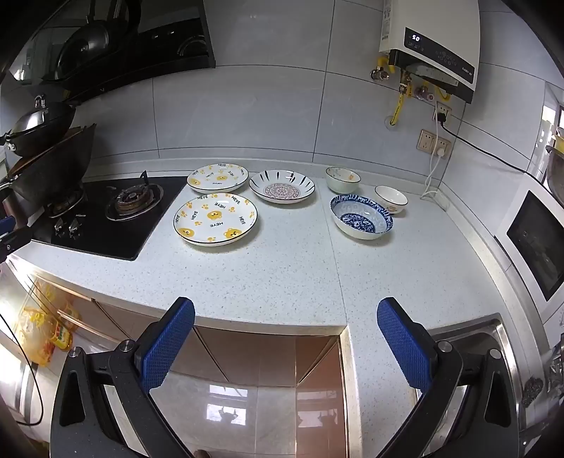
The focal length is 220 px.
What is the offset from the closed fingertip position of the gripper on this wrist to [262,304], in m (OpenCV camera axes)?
(-0.040, 0.090, 0.260)

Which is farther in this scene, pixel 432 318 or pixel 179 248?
pixel 179 248

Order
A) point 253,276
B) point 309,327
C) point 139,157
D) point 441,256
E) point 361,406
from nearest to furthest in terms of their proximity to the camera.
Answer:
point 361,406 < point 309,327 < point 253,276 < point 441,256 < point 139,157

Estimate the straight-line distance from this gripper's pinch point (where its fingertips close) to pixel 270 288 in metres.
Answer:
0.299

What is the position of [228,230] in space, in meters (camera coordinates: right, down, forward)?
(-0.138, -0.016, 0.542)

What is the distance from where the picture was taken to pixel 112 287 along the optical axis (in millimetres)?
361

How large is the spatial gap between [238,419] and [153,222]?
1.017 metres

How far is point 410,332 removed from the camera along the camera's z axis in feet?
0.263

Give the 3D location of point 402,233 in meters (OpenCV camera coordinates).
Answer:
(0.373, -0.011, 0.606)

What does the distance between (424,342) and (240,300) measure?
0.359m

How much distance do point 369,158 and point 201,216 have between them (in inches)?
26.19

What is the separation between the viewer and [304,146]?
0.765m

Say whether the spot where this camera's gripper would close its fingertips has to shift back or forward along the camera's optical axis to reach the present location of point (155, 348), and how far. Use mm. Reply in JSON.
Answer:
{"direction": "back", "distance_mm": 57}

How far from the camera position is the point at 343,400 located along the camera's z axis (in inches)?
12.54

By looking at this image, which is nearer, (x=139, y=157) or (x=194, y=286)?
(x=194, y=286)

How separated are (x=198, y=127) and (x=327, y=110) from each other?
0.482 meters

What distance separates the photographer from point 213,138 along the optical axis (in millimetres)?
739

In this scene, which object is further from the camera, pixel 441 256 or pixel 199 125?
pixel 199 125

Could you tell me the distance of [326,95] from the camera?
2.065 feet

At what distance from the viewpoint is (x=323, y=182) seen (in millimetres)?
803

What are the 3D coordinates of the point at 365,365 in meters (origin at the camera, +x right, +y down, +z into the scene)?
(0.141, 0.221, 0.304)

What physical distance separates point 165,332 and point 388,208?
71.3cm

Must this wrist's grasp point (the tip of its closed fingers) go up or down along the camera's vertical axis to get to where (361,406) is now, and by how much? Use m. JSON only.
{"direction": "down", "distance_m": 0.231}

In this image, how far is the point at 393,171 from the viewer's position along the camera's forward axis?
2.667ft

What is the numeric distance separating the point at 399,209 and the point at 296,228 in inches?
14.49

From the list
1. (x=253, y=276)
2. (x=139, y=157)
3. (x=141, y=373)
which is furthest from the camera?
(x=139, y=157)

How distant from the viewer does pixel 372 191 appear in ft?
2.612
